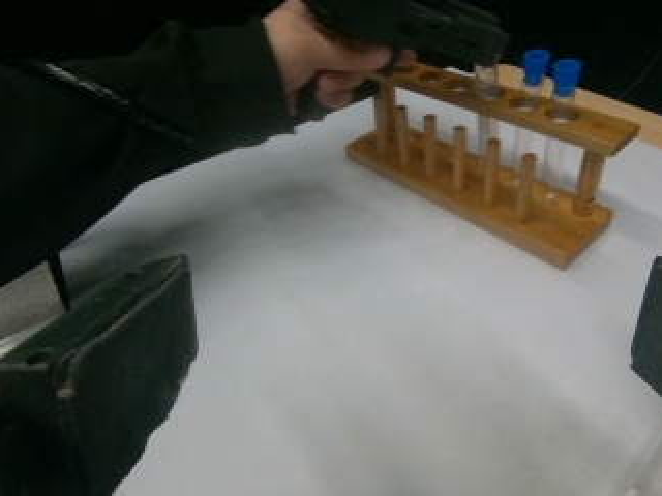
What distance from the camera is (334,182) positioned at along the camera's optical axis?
43.1 centimetres

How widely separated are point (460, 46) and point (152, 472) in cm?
31.2

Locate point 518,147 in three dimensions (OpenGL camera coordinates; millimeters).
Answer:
(145, 78, -337)

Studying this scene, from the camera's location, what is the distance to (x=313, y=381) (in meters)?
0.275

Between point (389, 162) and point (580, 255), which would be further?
point (389, 162)

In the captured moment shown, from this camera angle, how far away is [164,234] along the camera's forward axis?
1.358 feet

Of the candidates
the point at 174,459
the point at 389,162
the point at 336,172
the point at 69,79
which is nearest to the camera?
the point at 174,459

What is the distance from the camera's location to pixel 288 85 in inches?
12.59

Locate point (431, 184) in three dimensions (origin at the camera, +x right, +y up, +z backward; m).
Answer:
(0.086, 0.054, -0.378)

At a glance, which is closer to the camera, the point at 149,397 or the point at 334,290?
the point at 149,397

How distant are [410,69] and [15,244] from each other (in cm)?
32.4

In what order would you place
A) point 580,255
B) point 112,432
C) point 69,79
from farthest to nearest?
point 580,255
point 69,79
point 112,432

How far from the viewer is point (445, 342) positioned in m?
0.278

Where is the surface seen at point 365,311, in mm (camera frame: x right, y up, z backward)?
(24, -43, -308)

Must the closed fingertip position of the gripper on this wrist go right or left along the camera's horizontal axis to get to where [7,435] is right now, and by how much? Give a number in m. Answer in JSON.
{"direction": "left", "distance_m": 0.056}

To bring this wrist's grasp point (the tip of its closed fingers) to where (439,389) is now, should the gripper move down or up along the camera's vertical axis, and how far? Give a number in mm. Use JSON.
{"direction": "down", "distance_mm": 76}

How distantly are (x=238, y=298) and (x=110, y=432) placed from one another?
10.86 inches

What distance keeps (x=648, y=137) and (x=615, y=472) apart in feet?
1.242

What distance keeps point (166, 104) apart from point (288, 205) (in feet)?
0.481

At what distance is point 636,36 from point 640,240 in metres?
1.269

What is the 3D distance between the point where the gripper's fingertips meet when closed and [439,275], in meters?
0.218

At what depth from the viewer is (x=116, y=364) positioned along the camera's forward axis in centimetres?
6.6

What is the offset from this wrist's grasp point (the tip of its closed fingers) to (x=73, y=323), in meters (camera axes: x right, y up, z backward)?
(-0.054, -0.004, 0.045)

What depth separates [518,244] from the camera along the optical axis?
1.069ft

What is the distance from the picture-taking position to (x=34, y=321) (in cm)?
125.4

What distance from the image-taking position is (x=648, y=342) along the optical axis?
0.079 m
